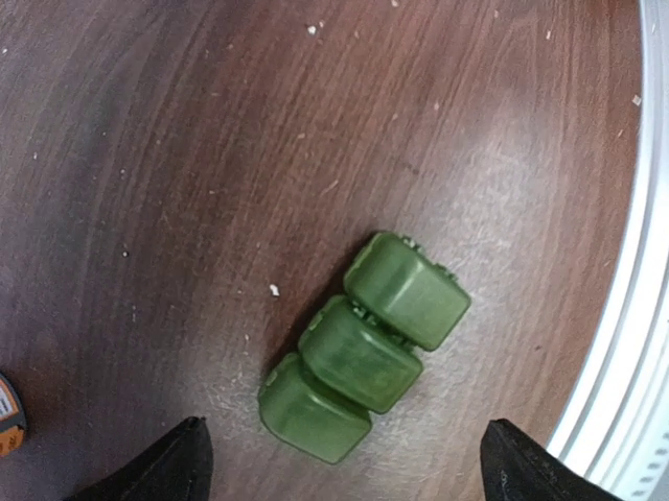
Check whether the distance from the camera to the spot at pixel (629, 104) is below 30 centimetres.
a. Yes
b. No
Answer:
a
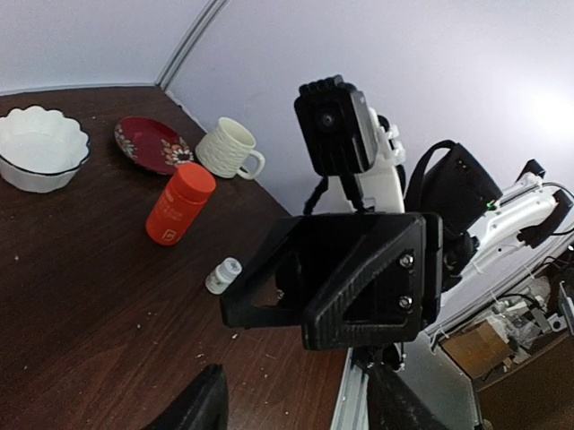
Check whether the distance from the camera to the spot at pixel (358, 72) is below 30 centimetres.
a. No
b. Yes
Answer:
a
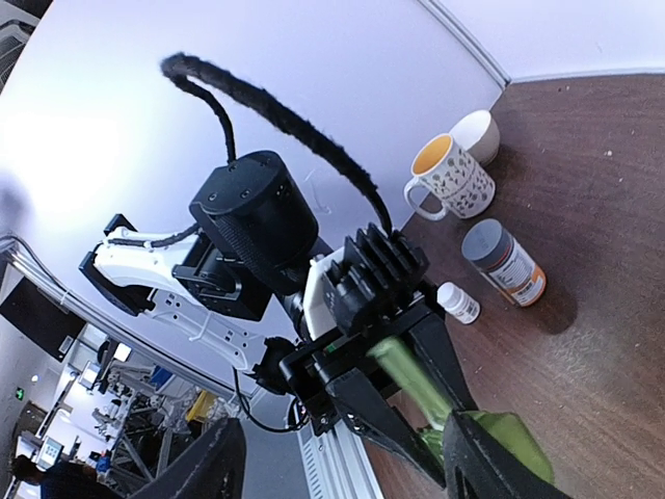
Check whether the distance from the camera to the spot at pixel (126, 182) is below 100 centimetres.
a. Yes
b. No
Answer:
a
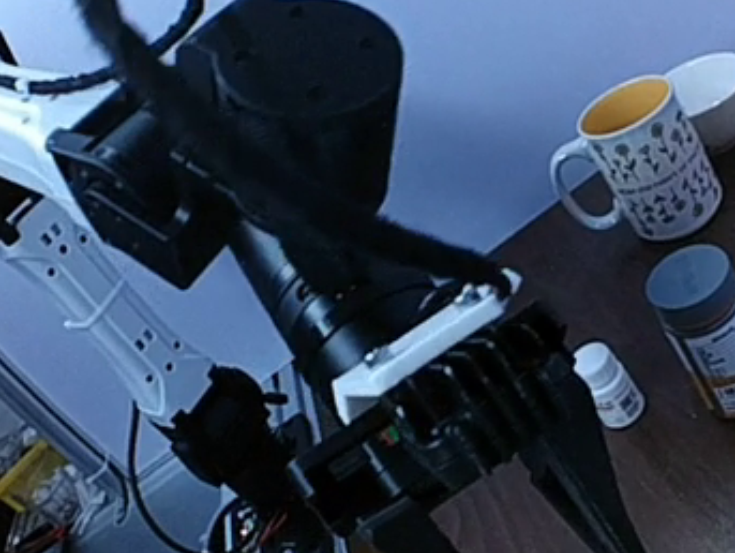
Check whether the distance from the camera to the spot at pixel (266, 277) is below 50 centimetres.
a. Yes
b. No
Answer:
a
